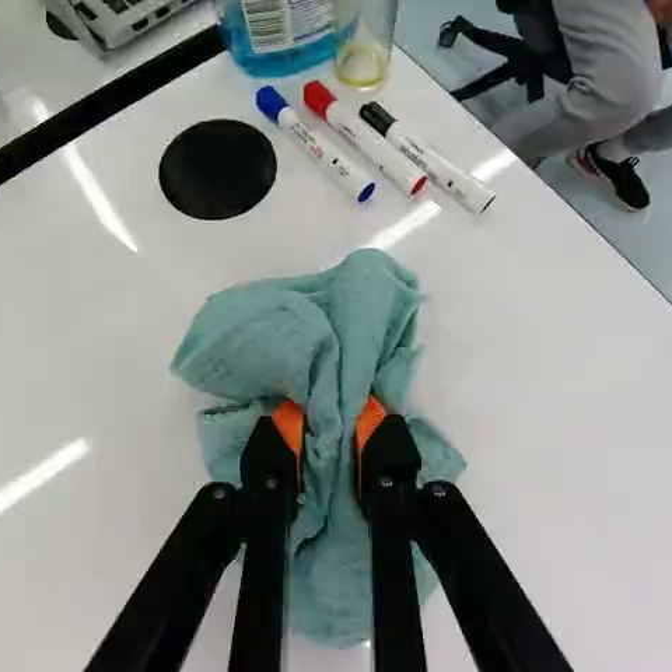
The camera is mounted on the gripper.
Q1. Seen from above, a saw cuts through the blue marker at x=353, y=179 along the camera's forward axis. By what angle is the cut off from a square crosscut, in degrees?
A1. 47

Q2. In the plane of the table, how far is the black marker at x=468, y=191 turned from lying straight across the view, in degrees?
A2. 41

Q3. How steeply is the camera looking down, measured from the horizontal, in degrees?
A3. 75

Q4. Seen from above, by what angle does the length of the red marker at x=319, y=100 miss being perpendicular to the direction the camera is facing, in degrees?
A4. 47

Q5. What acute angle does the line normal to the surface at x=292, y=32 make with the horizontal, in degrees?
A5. 1

